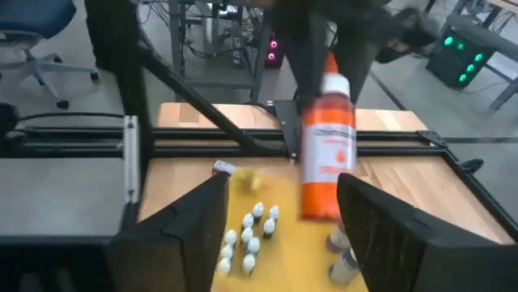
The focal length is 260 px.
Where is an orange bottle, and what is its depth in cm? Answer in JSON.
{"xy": [328, 158], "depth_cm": 15.6}
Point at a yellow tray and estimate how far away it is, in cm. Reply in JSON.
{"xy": [294, 260], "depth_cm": 42.6}
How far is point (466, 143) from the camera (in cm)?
222.8
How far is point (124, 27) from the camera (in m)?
0.363
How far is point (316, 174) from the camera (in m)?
0.156
